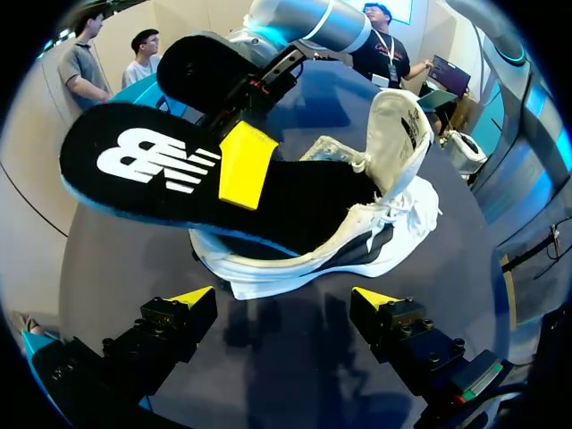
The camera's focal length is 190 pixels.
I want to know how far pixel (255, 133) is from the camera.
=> About 8.5 cm.
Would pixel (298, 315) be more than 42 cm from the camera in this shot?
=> No.
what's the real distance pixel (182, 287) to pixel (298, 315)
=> About 14.1 cm.
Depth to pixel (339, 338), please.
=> About 16.5 cm.
